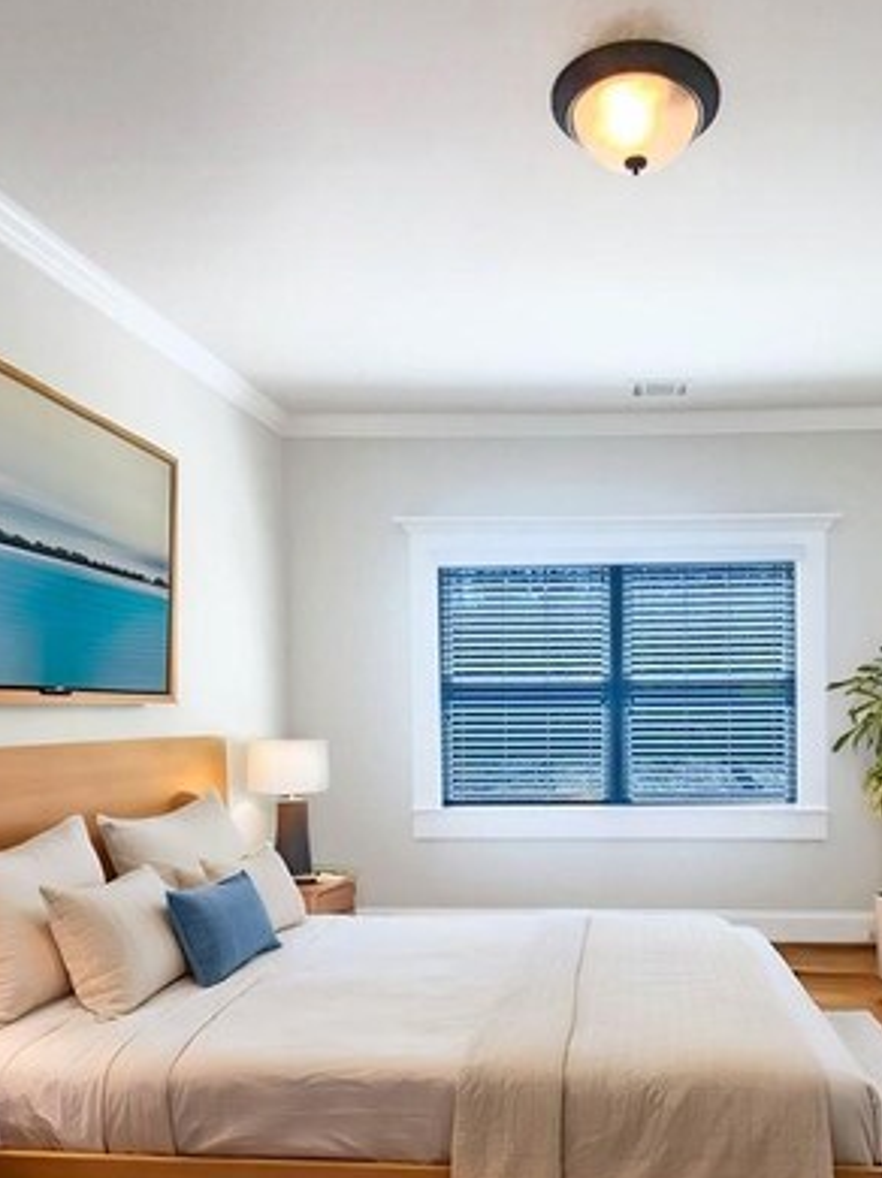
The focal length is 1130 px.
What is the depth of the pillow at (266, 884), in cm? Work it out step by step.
Endpoints: (207, 861), (296, 927)
Actual span ≈ 37.5 cm
Apparent span = √((296 − 207)² + (927 − 861)²) = 111 px
Distance from the camera = focal length × actual span ÷ apparent span = 1130 × 37.5 ÷ 111 = 381.8 cm
